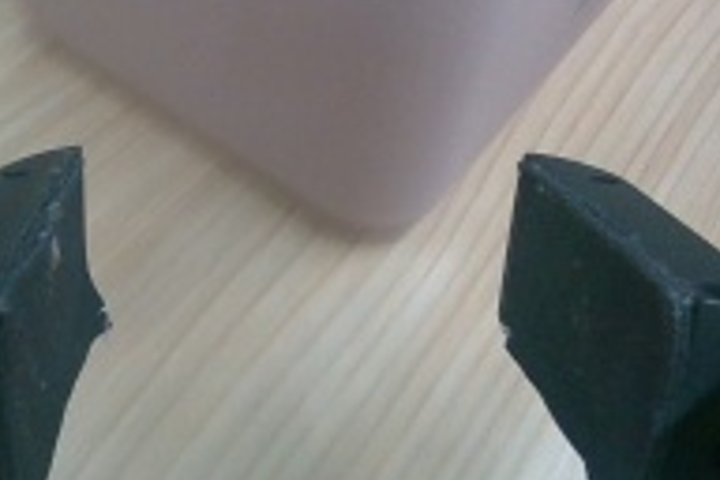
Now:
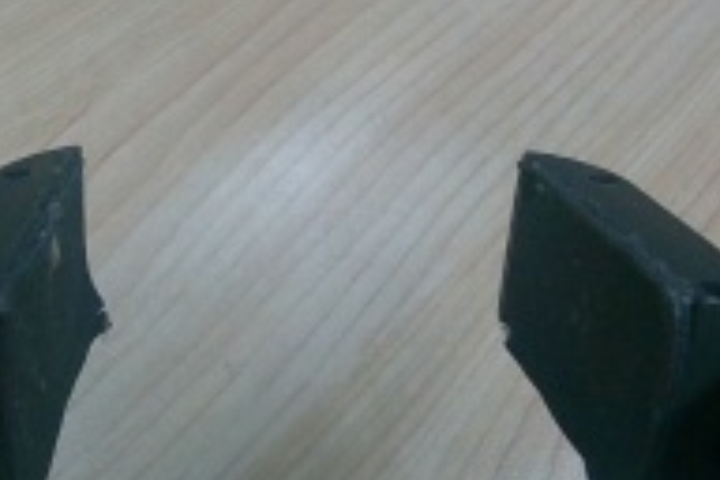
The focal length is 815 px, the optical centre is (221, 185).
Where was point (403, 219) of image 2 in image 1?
out of view
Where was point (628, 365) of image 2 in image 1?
on the gripper
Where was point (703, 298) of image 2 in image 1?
on the gripper
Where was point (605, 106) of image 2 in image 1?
out of view
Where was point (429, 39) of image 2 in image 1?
[270, 474]
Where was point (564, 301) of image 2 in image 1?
on the gripper
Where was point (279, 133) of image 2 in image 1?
out of view
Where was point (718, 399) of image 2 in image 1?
on the gripper
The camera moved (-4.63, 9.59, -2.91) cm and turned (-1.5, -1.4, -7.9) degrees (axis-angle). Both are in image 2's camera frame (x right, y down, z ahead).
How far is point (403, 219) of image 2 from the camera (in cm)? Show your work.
Match in image 1: out of view, so can't triangulate
Depth ≈ 17.4 cm
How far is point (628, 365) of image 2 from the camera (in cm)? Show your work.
Match in image 1: it moves with the camera, so can't triangulate
Depth ≈ 7.9 cm
